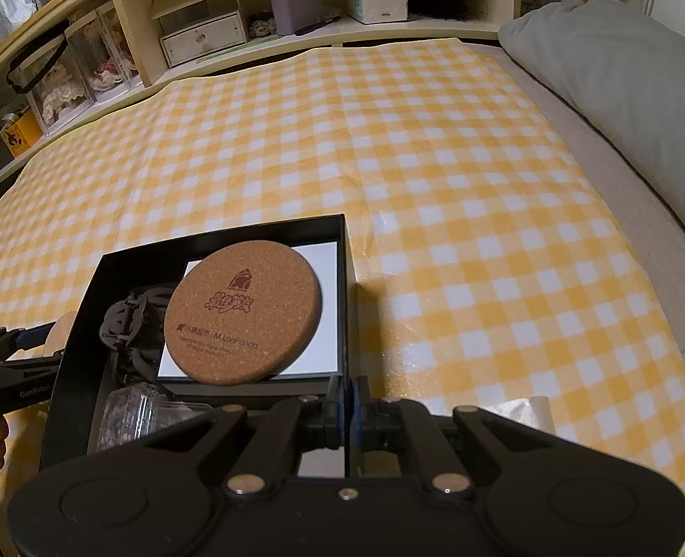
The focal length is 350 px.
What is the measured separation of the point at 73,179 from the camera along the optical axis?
1.347 ft

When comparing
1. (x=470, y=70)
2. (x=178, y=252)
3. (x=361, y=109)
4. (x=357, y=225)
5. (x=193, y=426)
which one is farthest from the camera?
(x=470, y=70)

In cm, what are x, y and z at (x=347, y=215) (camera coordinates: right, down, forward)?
(0.4, -5.3, 29.1)

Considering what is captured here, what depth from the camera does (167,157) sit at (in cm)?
39.1

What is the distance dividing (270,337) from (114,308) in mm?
139

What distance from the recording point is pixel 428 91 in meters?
0.398

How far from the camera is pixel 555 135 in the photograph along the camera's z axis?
334 millimetres

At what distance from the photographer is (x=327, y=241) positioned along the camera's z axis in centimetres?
21.8

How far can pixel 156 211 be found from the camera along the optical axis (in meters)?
0.338

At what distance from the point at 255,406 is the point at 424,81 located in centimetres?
44.0

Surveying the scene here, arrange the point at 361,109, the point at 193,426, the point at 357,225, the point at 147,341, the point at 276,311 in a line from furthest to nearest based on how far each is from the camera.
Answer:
the point at 361,109 → the point at 357,225 → the point at 147,341 → the point at 276,311 → the point at 193,426

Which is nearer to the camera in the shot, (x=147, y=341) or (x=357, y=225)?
(x=147, y=341)

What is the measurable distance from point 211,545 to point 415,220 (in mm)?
269

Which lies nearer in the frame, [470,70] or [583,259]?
[583,259]

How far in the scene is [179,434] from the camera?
0.226ft

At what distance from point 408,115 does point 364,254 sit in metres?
0.206

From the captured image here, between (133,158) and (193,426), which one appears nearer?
(193,426)

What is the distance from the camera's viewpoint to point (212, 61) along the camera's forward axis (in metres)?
0.516

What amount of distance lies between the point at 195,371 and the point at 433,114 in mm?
359

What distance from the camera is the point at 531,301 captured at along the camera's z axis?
0.740 feet

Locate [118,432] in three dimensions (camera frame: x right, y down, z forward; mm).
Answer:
(-143, 95, 172)

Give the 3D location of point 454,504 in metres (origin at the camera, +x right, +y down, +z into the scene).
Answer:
(0.019, 0.037, 0.047)

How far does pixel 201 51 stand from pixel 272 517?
2.492 ft
